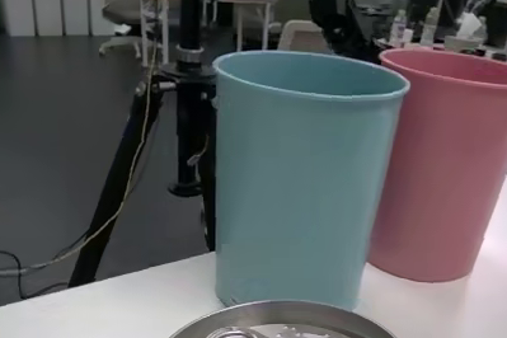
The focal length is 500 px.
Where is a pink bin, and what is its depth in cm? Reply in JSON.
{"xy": [456, 134], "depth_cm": 46.7}
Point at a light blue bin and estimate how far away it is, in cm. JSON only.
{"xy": [303, 165], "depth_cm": 37.3}
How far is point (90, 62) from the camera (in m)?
5.033
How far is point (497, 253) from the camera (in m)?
0.634
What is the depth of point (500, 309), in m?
0.521
